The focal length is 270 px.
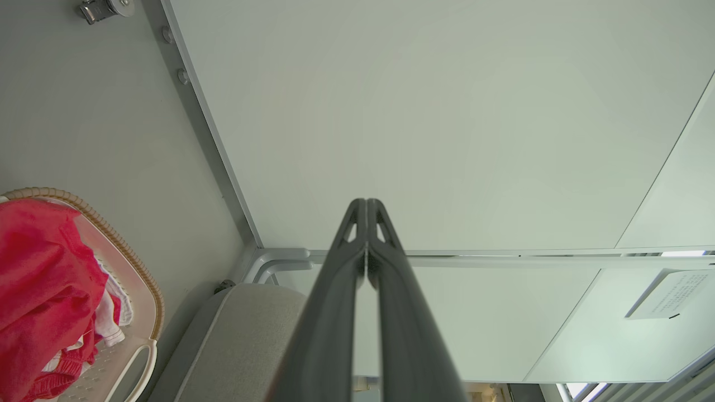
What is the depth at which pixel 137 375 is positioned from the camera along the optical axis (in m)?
0.502

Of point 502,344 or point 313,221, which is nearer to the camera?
point 313,221

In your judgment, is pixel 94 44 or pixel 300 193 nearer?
pixel 94 44

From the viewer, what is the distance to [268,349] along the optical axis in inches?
22.00

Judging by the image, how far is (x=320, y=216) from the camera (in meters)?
0.834

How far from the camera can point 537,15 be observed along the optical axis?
483 mm

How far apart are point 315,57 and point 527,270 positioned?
883 millimetres

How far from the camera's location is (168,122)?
0.625m

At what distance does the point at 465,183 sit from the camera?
716mm

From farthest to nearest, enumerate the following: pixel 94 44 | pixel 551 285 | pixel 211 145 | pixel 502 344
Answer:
pixel 502 344 → pixel 551 285 → pixel 211 145 → pixel 94 44

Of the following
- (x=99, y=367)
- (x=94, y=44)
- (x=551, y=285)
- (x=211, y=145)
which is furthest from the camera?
(x=551, y=285)

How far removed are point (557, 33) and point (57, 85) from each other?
857mm

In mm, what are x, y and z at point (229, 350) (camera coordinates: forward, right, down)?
(559, -267, 328)

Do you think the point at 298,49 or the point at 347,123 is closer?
the point at 298,49

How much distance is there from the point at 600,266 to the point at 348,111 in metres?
0.910

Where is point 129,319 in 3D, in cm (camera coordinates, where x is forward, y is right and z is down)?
(41.3, -36.0, 19.9)

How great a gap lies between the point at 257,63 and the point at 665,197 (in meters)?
1.066

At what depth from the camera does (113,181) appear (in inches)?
19.42

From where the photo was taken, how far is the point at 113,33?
19.14 inches

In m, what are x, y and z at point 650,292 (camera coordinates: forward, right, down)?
(0.888, 1.003, 0.345)

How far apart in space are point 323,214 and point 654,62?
825 mm

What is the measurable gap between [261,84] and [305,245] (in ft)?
1.725

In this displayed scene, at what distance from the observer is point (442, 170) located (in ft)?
2.295
